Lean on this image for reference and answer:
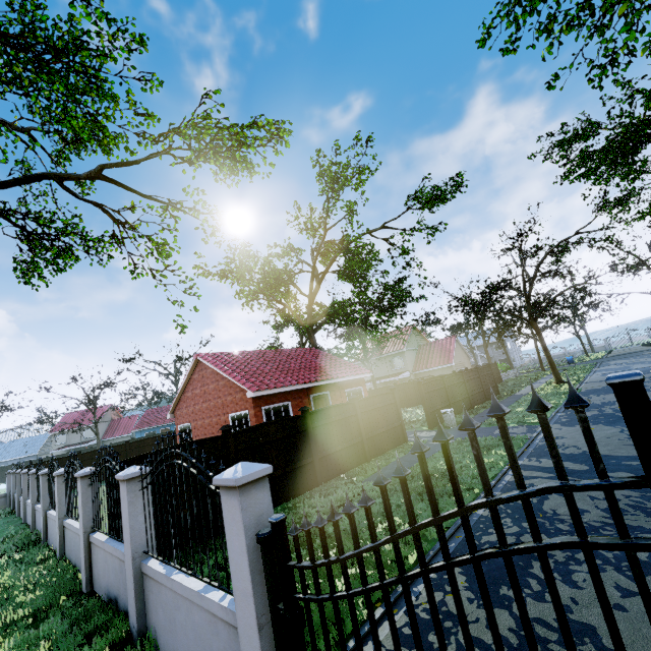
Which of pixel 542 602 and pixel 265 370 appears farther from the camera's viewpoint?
pixel 265 370

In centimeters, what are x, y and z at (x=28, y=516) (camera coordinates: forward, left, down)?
(1466, 1336, 859)

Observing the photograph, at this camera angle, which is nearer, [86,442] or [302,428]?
[302,428]

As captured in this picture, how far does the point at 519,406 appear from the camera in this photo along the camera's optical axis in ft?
61.9

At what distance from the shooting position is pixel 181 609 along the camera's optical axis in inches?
161

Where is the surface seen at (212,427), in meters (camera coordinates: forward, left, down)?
(19.95, 6.95, 6.27)

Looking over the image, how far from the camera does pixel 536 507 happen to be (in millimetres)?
6590

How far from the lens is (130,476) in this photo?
5.26m

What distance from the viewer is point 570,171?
3297 cm

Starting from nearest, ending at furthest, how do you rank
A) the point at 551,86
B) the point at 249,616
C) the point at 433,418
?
1. the point at 249,616
2. the point at 551,86
3. the point at 433,418

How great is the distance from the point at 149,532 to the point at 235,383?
13.2 metres

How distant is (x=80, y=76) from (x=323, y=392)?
22.7m

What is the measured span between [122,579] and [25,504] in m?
14.9

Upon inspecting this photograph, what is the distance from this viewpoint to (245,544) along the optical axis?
295 cm

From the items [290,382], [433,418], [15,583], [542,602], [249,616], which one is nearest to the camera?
[249,616]

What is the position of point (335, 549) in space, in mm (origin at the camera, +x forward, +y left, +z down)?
(6234, -185, 4296)

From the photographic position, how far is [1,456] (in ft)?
194

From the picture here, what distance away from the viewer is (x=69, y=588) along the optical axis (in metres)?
7.12

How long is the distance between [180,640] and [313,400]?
16216mm

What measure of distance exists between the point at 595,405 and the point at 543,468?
950 cm

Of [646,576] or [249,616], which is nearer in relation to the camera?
[249,616]

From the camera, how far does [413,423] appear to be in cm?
1989

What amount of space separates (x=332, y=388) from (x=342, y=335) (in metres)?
16.4
